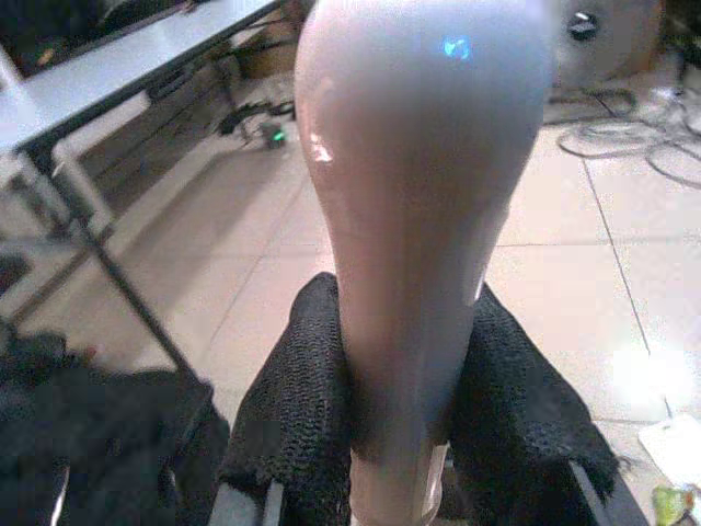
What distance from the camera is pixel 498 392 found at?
0.066m

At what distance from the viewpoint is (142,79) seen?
0.930m

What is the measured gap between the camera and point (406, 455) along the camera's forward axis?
0.078 m

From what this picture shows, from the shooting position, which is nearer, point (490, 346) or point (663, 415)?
point (490, 346)

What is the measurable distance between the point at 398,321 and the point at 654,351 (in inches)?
42.56

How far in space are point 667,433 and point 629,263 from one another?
456 mm

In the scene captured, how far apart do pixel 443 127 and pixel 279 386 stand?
44mm

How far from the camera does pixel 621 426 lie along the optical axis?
2.733ft

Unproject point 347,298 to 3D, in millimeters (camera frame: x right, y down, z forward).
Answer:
(-1, 5, 62)

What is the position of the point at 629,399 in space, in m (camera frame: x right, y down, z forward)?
(0.533, 0.262, 0.867)

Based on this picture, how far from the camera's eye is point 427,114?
65 millimetres

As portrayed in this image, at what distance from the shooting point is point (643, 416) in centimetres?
83.6

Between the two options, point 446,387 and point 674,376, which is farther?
point 674,376

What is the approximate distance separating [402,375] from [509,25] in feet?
0.170

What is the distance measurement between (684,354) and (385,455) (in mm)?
1077

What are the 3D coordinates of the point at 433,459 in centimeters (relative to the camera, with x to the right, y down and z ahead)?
(1.5, 3.7, 8.6)

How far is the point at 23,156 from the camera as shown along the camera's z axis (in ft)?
2.343

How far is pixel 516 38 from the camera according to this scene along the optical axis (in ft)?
0.210

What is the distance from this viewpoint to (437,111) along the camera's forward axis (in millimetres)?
64

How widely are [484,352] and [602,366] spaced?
3.320 feet
